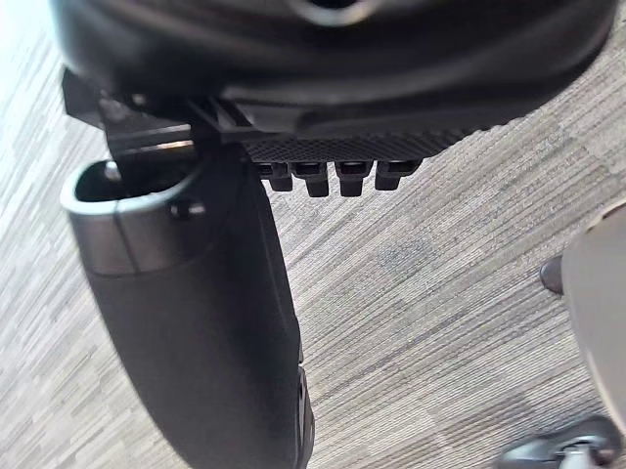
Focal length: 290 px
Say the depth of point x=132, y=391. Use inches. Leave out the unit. 35.8
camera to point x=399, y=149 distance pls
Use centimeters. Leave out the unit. 6.9
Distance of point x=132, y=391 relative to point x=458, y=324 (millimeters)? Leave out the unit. 968
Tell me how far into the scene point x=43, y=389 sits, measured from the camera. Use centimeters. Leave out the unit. 113.3
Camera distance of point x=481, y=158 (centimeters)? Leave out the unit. 54.6
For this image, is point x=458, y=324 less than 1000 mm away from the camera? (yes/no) yes
